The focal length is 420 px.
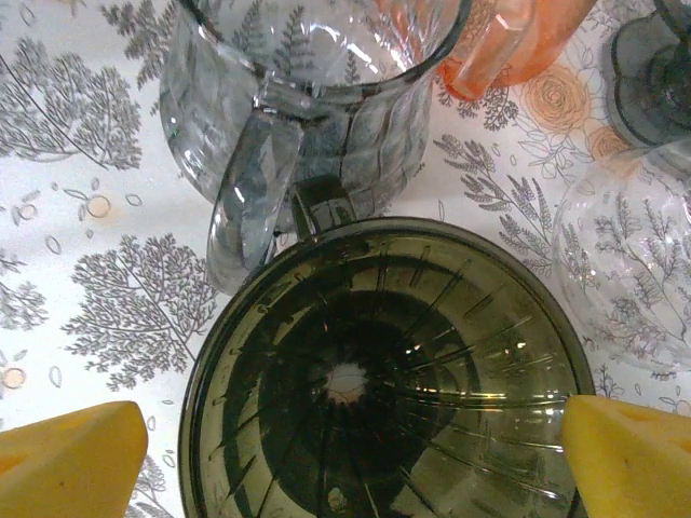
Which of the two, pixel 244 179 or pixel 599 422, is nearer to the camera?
pixel 599 422

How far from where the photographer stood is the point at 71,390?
16.0 cm

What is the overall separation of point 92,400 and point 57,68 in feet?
0.45

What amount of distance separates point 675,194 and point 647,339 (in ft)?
0.27

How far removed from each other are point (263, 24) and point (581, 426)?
0.666 feet

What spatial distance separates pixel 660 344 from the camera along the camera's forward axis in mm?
214

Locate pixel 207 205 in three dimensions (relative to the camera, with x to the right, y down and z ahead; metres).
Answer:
(-0.060, -0.023, 0.180)

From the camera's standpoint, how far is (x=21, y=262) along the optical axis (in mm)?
163

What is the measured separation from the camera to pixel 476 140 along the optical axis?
0.689 ft

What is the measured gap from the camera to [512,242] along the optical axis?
0.21 metres

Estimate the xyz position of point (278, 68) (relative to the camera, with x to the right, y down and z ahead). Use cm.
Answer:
(-3.3, -8.8, 19.5)

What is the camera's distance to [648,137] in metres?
0.22

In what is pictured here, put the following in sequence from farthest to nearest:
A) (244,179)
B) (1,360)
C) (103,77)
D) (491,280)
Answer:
1. (103,77)
2. (1,360)
3. (491,280)
4. (244,179)

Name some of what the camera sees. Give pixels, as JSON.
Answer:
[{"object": "dark dripper", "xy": [378, 324]}]

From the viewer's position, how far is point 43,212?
0.17 meters

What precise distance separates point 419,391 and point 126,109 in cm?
16.8

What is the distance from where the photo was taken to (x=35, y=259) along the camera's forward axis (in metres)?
0.16

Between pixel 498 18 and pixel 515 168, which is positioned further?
pixel 515 168
